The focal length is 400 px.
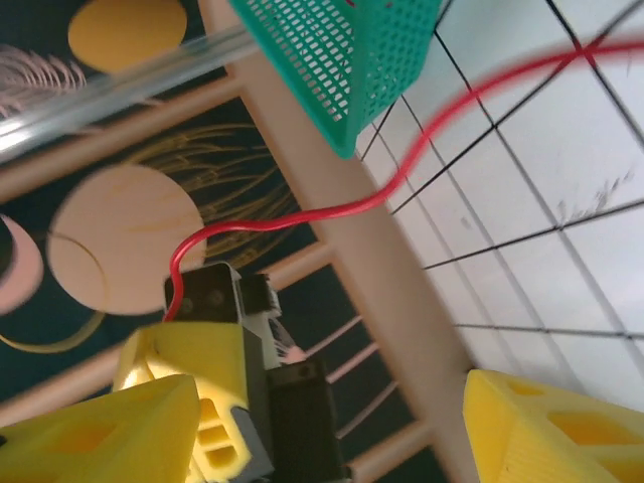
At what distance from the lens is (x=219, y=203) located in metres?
0.697

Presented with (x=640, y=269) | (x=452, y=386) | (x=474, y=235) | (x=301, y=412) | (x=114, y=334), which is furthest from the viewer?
(x=452, y=386)

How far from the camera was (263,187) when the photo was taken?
2.329ft

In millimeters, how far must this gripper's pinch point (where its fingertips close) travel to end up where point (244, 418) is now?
60

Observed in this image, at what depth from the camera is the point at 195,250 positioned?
680mm

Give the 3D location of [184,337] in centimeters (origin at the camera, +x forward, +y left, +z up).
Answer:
(13.7, 4.7, -3.2)

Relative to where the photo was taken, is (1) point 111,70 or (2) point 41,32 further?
(1) point 111,70

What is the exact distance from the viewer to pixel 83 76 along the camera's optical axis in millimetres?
647

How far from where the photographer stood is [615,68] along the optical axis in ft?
0.743

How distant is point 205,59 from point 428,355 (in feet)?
2.166

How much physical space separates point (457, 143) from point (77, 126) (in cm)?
64.0

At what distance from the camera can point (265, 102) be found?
734 millimetres

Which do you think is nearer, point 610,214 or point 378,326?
point 610,214

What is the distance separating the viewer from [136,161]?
691 mm

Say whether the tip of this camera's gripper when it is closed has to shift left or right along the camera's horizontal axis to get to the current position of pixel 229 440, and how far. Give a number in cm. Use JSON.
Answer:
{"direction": "left", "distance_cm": 3.5}

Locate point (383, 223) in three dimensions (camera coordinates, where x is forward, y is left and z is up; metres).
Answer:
(0.702, -0.110, 0.038)

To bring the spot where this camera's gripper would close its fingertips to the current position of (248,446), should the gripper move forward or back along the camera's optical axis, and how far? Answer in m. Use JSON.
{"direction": "forward", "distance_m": 0.051}

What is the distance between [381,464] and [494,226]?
0.463 m

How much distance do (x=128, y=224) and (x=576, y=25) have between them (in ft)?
2.159

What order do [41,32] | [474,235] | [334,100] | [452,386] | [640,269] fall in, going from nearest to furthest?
[640,269] → [334,100] → [474,235] → [41,32] → [452,386]

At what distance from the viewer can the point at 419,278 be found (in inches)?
27.71

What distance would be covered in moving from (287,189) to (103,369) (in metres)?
0.424

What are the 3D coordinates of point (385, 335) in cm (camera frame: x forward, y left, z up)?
(68.8, -11.1, -15.6)

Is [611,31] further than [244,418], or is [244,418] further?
[611,31]

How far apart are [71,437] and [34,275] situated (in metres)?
0.712

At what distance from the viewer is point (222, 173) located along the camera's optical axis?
706mm

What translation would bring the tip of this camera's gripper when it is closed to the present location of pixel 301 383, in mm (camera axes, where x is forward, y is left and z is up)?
(106, 12, -35)
